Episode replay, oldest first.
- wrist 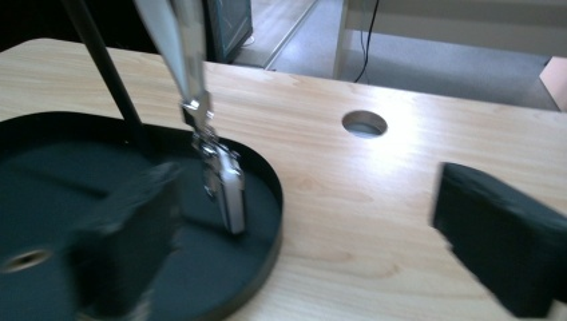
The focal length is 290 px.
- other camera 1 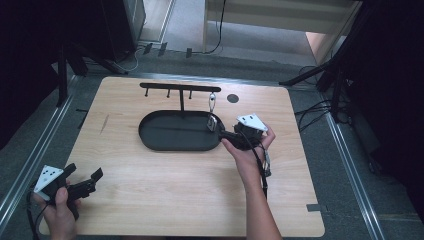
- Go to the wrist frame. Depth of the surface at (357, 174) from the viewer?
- ~10.5 inches
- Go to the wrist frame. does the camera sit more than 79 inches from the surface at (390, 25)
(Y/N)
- N
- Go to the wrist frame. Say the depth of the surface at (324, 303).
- ~7.4 inches
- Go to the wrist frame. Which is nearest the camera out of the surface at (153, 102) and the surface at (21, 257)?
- the surface at (21, 257)
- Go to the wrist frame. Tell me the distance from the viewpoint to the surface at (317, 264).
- ~8.1 inches
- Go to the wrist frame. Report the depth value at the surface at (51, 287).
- ~7.6 inches
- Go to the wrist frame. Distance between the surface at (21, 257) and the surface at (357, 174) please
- ~10.5 inches
